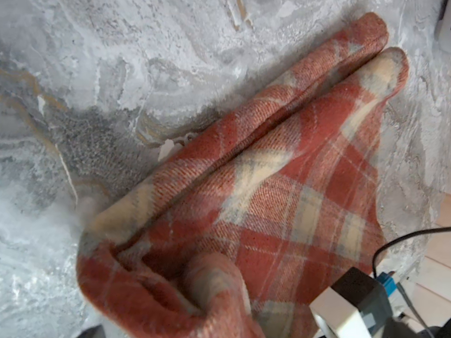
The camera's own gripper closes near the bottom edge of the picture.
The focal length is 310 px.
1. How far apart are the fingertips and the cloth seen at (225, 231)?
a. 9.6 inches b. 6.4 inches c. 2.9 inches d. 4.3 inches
d
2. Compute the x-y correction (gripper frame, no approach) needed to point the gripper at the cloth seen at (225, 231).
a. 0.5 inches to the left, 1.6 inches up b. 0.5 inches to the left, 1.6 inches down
b
